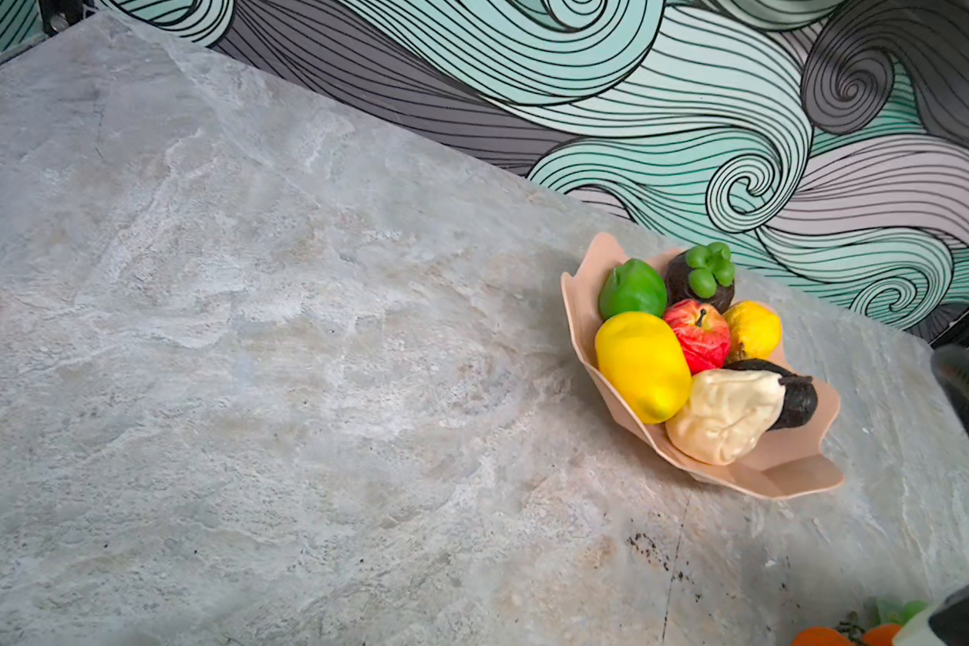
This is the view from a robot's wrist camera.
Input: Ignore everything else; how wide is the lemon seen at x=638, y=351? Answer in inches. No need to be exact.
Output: I'd estimate 2 inches.
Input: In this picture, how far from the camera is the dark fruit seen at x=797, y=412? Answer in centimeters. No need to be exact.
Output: It's roughly 39 centimeters from the lens.
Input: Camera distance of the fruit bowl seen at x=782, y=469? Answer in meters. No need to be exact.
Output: The depth is 0.39 meters.
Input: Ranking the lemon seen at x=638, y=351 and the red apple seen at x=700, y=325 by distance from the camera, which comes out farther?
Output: The red apple, by depth.
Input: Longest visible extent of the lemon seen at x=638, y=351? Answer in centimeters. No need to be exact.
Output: Around 7 centimeters long.
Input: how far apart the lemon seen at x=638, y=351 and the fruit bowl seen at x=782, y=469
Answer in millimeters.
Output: Best guess: 148 millimeters.
